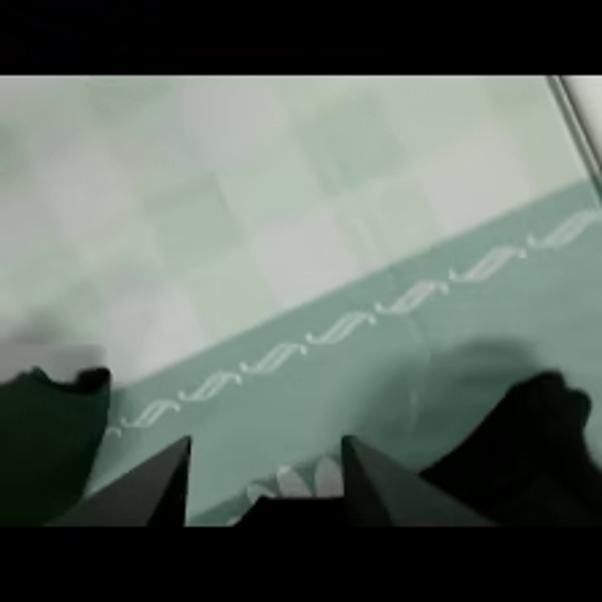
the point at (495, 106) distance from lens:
25.9 cm.
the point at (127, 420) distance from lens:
32.6 cm.
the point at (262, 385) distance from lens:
30.8 cm.
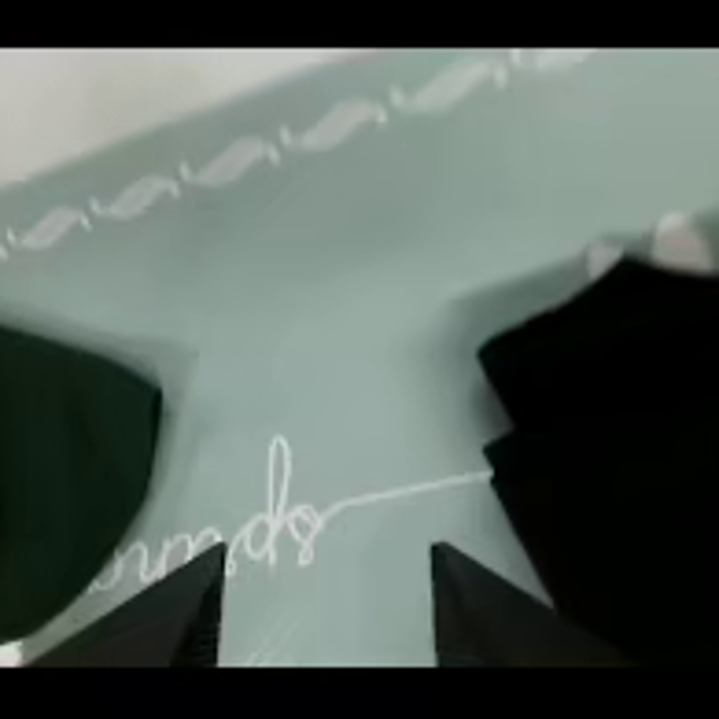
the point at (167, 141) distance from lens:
27.9 cm.
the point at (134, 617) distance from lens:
14.5 cm.
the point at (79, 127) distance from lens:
28.7 cm.
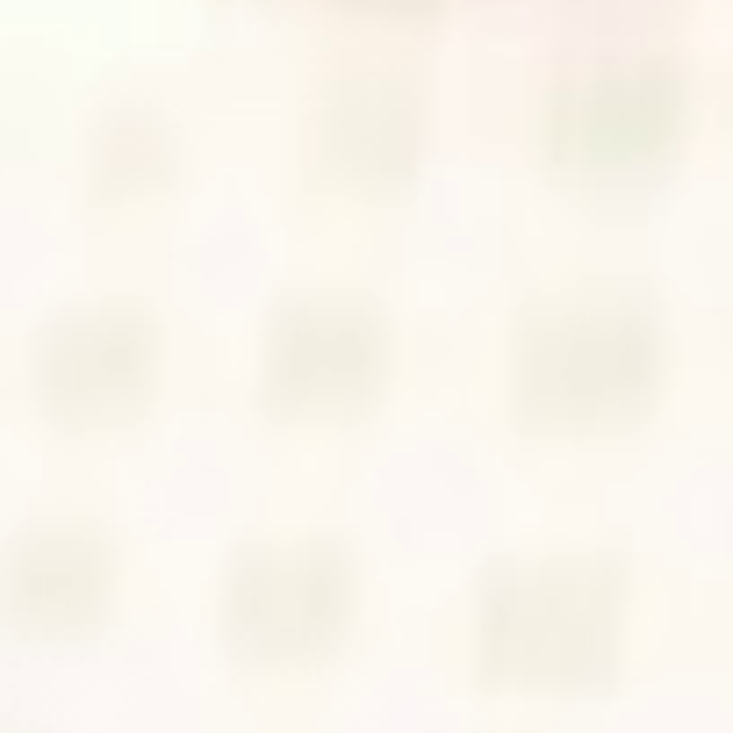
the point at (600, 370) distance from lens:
48.6 cm.
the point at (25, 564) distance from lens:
53.0 cm.
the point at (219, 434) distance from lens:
51.7 cm.
